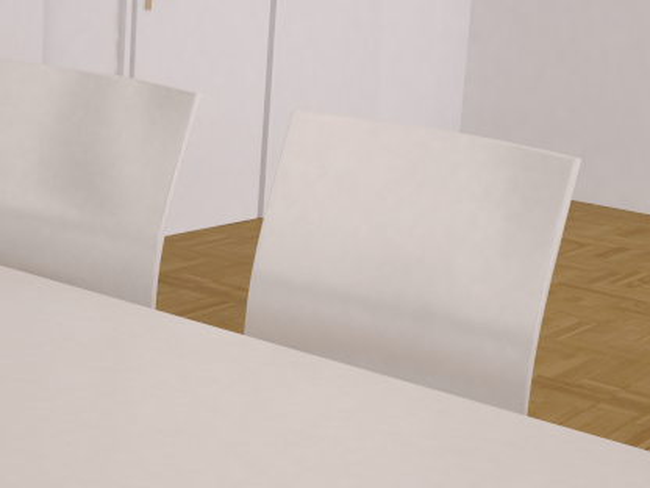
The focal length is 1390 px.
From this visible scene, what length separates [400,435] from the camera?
1339 millimetres

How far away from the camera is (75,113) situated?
2349 millimetres

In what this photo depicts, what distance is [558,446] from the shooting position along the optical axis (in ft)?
4.39

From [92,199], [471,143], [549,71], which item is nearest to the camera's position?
[471,143]

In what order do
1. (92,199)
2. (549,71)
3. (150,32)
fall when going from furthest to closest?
(549,71), (150,32), (92,199)

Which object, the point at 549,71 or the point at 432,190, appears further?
the point at 549,71

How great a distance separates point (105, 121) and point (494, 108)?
472cm

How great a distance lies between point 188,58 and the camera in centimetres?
522

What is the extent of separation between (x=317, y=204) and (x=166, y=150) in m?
0.31

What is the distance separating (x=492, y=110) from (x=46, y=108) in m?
4.68

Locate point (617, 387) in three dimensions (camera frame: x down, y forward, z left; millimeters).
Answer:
(401, 3866, -823)

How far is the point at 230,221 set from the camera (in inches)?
221

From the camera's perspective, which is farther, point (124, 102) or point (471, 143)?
point (124, 102)

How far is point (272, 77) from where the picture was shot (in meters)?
5.64

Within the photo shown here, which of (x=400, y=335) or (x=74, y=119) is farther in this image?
(x=74, y=119)

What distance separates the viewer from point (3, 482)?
46.3 inches

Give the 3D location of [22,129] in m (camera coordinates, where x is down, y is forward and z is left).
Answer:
(-0.20, 2.39, 0.52)

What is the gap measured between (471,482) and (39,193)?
1.31m

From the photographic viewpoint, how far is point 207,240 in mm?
5297

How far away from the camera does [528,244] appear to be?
1.82 m

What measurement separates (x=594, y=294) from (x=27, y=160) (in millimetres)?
2909

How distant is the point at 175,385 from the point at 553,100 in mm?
5421

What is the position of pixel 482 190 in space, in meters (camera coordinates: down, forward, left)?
(-0.07, 1.89, -0.22)
